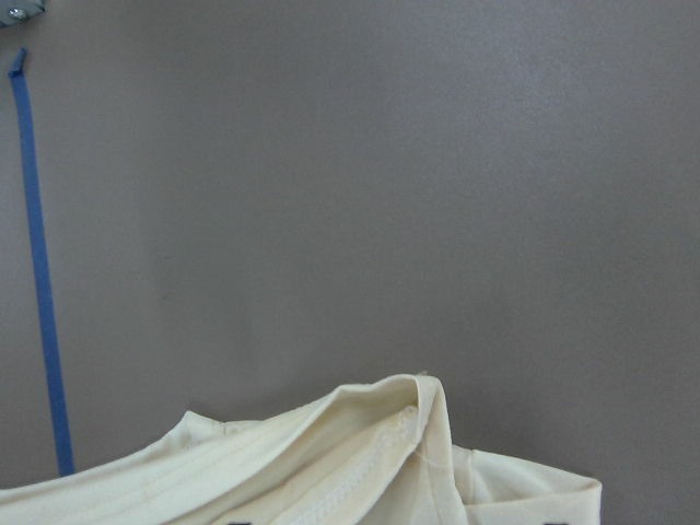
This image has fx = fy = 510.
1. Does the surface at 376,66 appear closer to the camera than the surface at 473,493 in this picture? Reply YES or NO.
NO.
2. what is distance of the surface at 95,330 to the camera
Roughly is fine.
11 in.
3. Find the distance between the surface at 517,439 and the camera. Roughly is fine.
9 in.
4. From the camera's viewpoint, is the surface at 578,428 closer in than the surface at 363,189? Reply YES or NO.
YES.
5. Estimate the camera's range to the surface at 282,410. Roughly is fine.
9 in.
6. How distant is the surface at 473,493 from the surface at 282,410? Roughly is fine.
4 in.
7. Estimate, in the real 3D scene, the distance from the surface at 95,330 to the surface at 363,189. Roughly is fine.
6 in.
